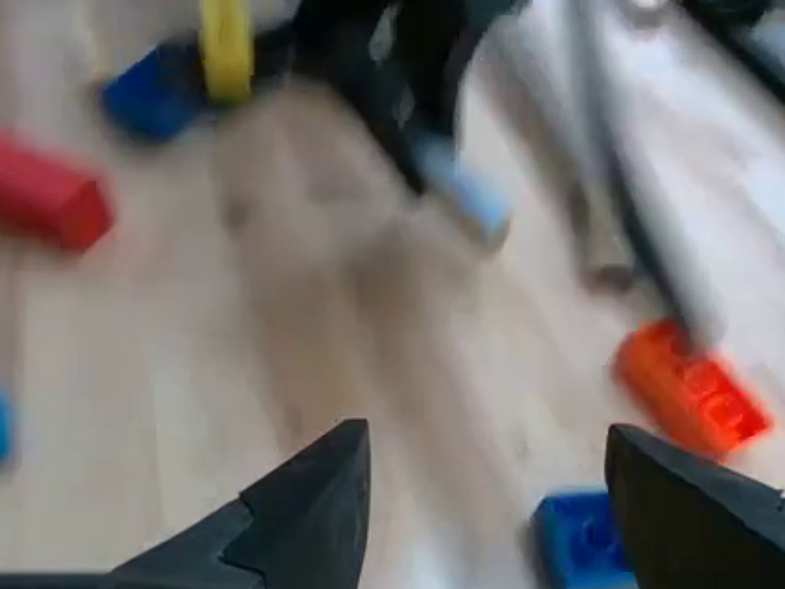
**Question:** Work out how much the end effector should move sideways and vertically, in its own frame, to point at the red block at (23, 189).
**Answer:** Left 7.2 in / up 1.1 in

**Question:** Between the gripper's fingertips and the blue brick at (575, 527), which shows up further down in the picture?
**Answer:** The blue brick at (575, 527)

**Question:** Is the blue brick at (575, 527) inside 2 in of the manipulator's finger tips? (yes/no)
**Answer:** No

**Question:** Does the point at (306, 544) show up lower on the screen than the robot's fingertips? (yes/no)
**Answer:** Yes

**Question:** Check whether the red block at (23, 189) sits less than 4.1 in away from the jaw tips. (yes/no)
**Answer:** No

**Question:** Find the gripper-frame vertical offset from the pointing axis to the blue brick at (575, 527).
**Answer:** Down 3.1 in

